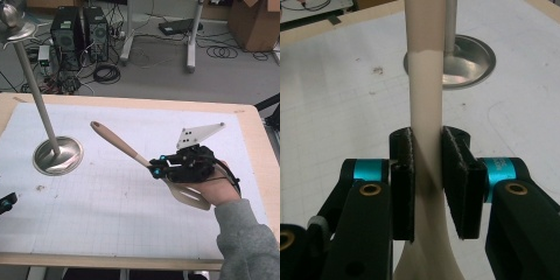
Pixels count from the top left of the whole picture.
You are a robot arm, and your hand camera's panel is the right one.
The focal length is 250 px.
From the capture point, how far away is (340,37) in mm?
489

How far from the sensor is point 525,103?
1.152 feet

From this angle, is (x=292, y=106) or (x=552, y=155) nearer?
(x=552, y=155)

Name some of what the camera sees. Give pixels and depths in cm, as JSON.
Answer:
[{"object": "spatula", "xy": [428, 117], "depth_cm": 9.9}]

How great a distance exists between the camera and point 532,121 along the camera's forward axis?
1.080ft

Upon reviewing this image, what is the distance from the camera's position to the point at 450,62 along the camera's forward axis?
40.4 cm

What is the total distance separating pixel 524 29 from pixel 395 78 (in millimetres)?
253

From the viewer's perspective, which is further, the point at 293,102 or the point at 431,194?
the point at 293,102

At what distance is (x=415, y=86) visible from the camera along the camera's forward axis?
0.318ft

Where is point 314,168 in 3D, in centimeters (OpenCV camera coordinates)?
(-12.9, 3.5, 30.1)

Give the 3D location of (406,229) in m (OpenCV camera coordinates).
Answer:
(-0.004, 0.028, 0.079)

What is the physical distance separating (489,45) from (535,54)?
2.86 inches

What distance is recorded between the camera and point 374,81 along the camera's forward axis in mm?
398

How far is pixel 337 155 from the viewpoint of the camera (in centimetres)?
31.1

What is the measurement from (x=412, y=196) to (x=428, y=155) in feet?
0.099

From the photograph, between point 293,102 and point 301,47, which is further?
point 301,47

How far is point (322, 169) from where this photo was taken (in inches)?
11.78

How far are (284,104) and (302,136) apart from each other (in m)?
0.084
